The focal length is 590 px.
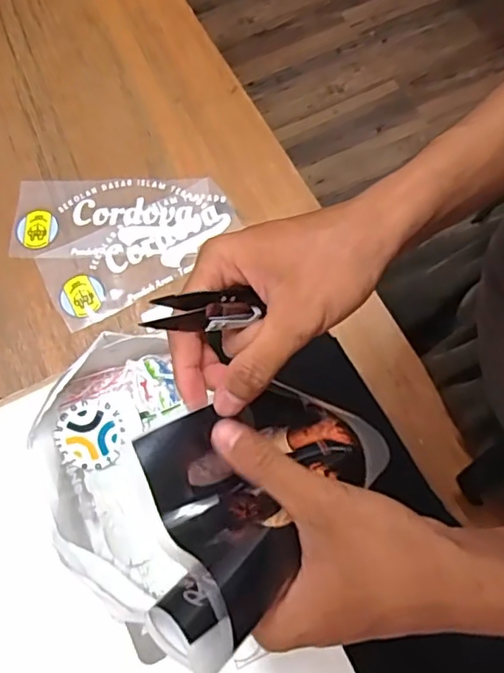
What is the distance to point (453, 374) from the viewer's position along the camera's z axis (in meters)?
0.604

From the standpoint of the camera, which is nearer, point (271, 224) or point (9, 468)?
point (271, 224)

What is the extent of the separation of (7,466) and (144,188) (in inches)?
15.64

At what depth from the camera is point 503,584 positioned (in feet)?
0.888

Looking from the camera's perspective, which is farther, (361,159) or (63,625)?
(361,159)

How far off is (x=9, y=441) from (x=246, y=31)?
167.0 centimetres

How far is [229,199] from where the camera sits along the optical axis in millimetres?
730

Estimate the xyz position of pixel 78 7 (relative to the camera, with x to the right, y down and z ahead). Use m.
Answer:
(-0.257, -0.489, 0.808)

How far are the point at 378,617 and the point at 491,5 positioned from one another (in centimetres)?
208.0

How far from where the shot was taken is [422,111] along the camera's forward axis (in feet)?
5.606

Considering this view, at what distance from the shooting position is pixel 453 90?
68.11 inches

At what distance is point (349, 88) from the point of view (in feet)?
5.723

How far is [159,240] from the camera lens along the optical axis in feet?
2.331

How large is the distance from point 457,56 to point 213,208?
4.646 feet

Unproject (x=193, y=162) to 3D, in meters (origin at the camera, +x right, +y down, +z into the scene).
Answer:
(-0.076, -0.227, 0.744)

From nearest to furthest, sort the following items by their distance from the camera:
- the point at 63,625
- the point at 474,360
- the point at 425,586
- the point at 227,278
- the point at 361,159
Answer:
1. the point at 425,586
2. the point at 227,278
3. the point at 63,625
4. the point at 474,360
5. the point at 361,159

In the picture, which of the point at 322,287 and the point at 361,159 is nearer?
the point at 322,287

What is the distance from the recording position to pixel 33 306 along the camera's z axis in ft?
2.265

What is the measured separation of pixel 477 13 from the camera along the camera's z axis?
6.052ft

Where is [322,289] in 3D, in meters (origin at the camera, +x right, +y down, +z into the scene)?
(0.033, -0.023, 0.286)

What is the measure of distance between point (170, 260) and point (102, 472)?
324 millimetres

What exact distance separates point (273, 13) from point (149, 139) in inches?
53.03

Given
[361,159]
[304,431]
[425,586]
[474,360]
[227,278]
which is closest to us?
[425,586]
